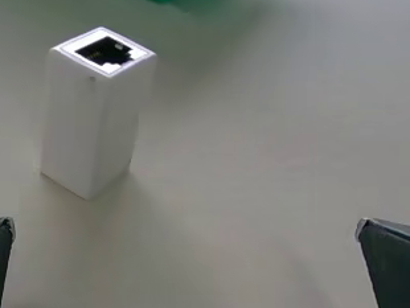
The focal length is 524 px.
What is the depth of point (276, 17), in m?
0.247
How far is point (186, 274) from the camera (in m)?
0.121
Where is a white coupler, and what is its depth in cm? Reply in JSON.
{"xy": [95, 110], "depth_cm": 11.5}
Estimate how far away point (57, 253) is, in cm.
11.7
